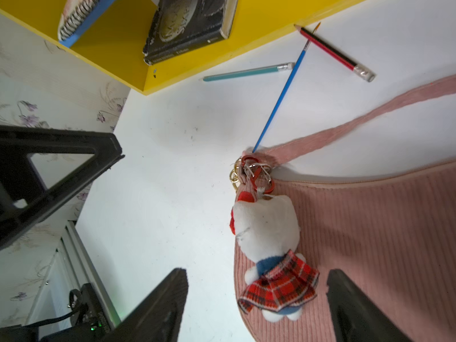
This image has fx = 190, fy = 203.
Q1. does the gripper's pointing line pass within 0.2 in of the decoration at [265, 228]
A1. Nope

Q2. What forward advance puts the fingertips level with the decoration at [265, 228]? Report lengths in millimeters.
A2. Along the gripper's pointing direction, the decoration at [265, 228] lies ahead of the fingertips by 48 mm.

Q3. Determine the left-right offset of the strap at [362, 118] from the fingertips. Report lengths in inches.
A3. To line the gripper up with the strap at [362, 118], it needs to move 3.9 in right.

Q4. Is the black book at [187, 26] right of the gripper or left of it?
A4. The black book at [187, 26] lies to the gripper's left.

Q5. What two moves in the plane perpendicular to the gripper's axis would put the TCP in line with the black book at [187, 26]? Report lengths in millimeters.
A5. The in-plane displacement from the gripper axis to the black book at [187, 26] amounts to 116 mm left and 147 mm up.

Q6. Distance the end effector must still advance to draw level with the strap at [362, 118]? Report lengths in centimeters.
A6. Looking down the gripper's axis, the fingertips are behind the strap at [362, 118] by 11.6 cm.

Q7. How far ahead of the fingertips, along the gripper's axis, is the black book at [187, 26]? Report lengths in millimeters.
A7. Projected onto the approach axis, the distance from the fingertips to the black book at [187, 26] comes to 333 mm.

